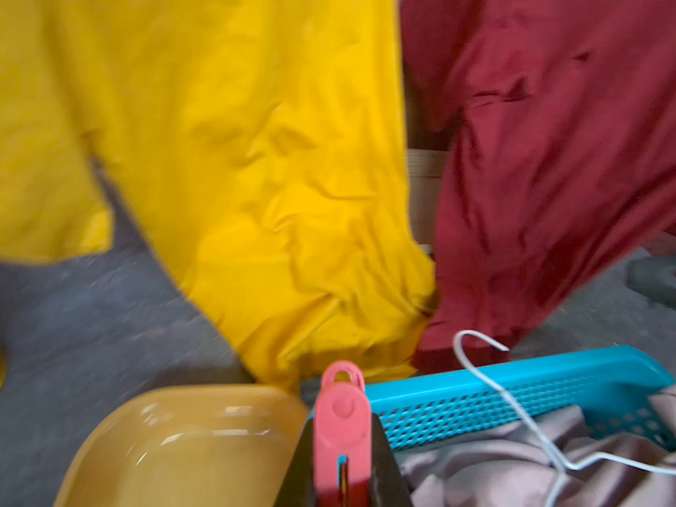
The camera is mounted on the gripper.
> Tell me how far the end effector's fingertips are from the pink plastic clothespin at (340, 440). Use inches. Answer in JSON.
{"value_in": 1.4}
